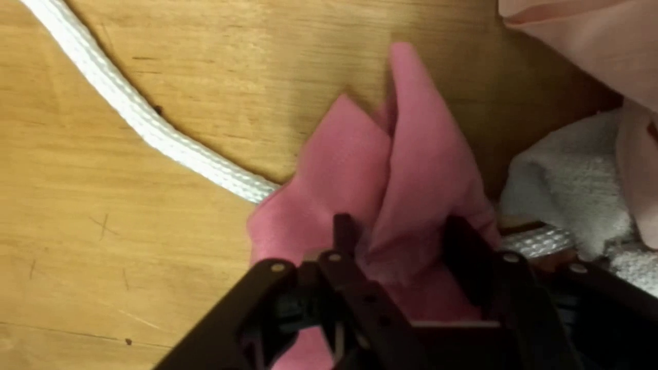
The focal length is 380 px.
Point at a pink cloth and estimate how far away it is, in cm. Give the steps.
Position in the image: (387, 168)
Edges: (306, 143), (494, 212)
Size in the image = sqrt((494 - 306)^2 + (212 - 143)^2) = 200 px
Actual size: about 8.9 cm
Distance = focal length * actual size / size in the image = 380 * 8.9 / 200 = 16.9 cm
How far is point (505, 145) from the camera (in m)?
0.173
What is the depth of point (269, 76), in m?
0.173
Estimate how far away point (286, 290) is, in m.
0.111
